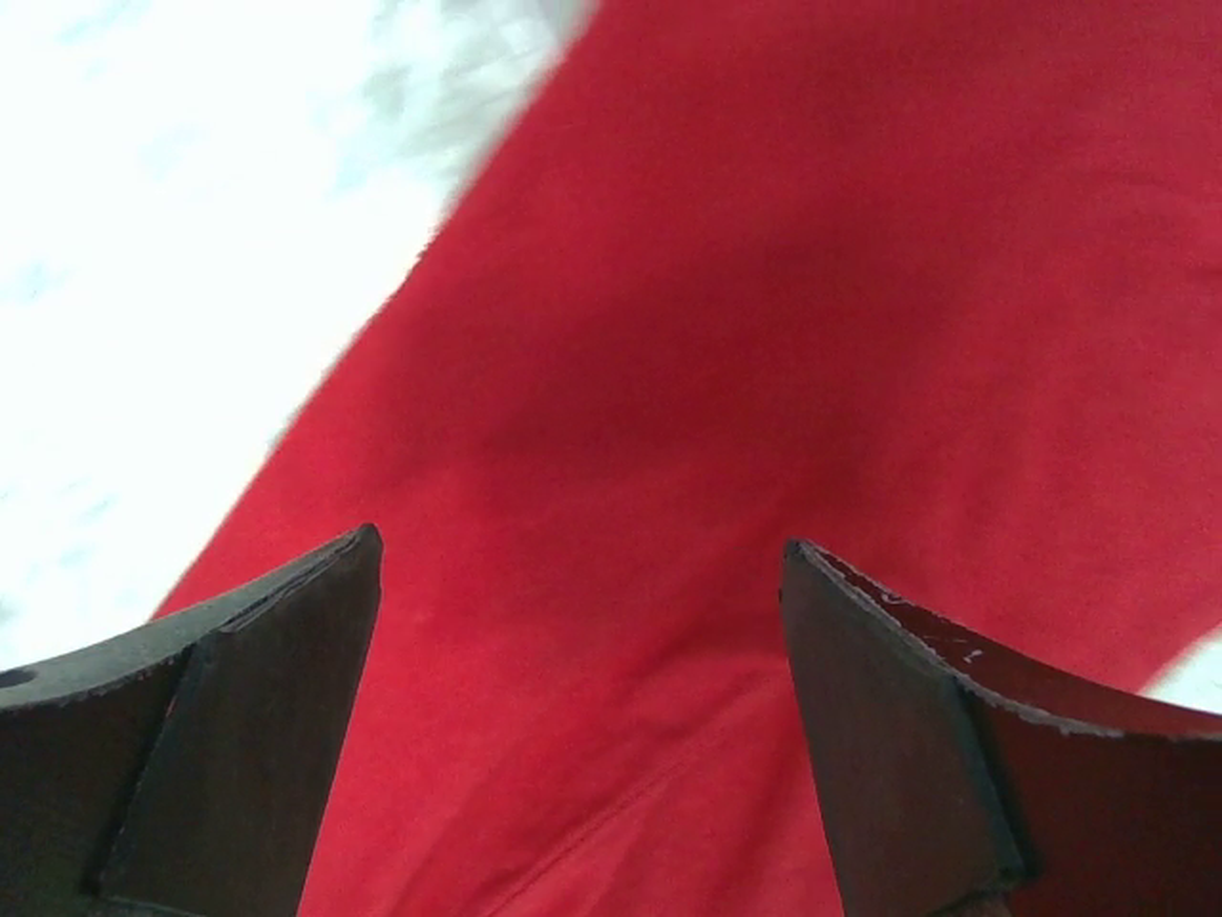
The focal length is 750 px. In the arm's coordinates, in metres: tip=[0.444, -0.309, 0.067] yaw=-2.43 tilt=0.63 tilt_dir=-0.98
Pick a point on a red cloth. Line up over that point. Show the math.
Red cloth: pixel (854, 276)
Going straight down, the gripper lands at: (571, 490)
Error right in the image: about 0.069 m
Error up in the image: about 0.054 m
Image right, in the arm's axes = (cos(yaw), sin(yaw)) = (cos(-2.43), sin(-2.43)) = (-0.757, -0.653)
Image up, in the arm's axes = (-sin(yaw), cos(yaw)) = (0.653, -0.757)
Move = error right * image right + error up * image up = 0.069 * (-0.757, -0.653) + 0.054 * (0.653, -0.757) = (-0.017, -0.086) m
Goal = tip + move = (0.444, -0.309) + (-0.017, -0.086) = (0.427, -0.395) m
Distance to move = sqrt((-0.017)^2 + (-0.086)^2) = 0.088 m
Lined up before moving (within 0.02 m)? 0.088 >= 0.02, so no
